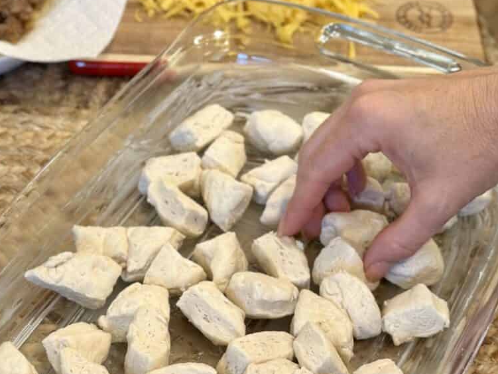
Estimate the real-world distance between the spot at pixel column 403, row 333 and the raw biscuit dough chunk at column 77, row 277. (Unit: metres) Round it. 0.19
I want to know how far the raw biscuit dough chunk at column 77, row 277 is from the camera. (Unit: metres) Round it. 0.72
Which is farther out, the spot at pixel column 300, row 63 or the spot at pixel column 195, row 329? spot at pixel column 300, row 63
